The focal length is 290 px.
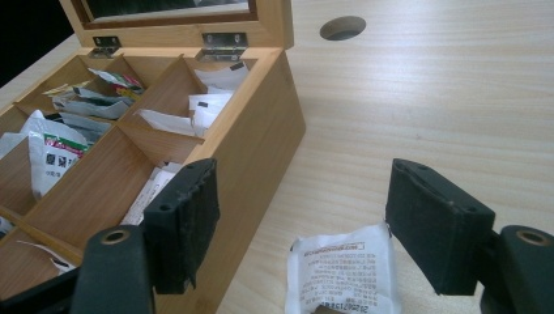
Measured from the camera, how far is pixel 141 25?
0.740 feet

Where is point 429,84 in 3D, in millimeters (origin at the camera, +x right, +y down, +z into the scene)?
(124, -59, 229)

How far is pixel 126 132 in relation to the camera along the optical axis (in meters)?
0.17

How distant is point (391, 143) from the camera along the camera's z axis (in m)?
0.20

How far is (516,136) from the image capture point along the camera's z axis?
18.2 centimetres

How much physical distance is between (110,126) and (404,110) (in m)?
0.21

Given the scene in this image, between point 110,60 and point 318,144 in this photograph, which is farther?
point 110,60

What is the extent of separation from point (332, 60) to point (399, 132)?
11.2 cm

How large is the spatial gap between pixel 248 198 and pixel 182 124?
0.188 ft

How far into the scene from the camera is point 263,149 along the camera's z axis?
0.18 metres

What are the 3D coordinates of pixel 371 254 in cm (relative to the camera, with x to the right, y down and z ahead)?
(4.6, 4.7, 13.7)

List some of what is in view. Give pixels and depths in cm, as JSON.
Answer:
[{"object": "box wall", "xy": [261, 138], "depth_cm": 17.2}, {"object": "white printed packet", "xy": [342, 268], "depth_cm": 14.0}]

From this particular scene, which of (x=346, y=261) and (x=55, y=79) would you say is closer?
(x=346, y=261)

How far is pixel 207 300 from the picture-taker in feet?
0.51

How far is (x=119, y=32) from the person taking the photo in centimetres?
24.0

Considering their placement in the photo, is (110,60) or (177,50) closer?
(177,50)

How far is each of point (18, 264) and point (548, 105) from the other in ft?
1.07

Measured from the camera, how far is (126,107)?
0.586ft
